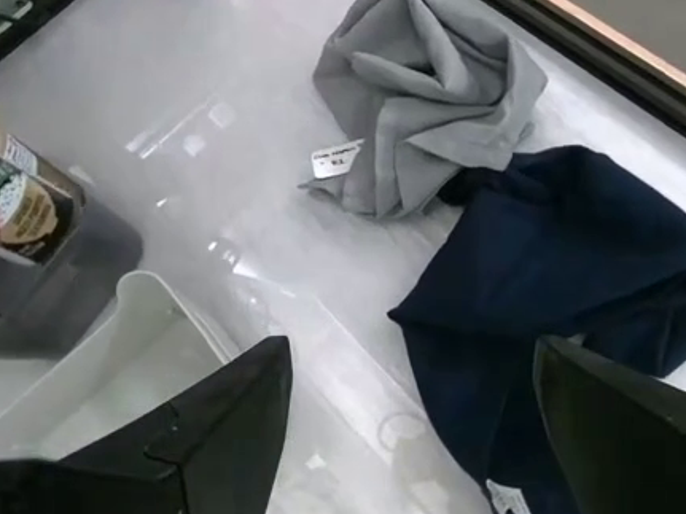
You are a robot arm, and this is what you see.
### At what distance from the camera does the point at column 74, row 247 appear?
The z-distance from the camera to the point at column 74, row 247 is 0.356 metres.

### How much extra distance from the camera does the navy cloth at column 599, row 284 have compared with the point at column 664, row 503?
Along the depth axis, the navy cloth at column 599, row 284 lies beyond the point at column 664, row 503 by 0.221 metres.

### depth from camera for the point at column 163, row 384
Along the camera's viewing axis, the point at column 163, row 384 is 0.384 metres out.

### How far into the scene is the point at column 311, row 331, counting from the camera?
The depth at the point at column 311, row 331 is 0.374 metres.

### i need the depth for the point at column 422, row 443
Along the camera's viewing axis, the point at column 422, row 443 is 0.331 metres out.

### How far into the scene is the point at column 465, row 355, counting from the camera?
From the look of it, the point at column 465, row 355 is 0.327 metres from the camera.

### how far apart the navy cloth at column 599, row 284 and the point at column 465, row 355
A straight line from the navy cloth at column 599, row 284 to the point at column 465, row 355 would be 0.092 metres long.

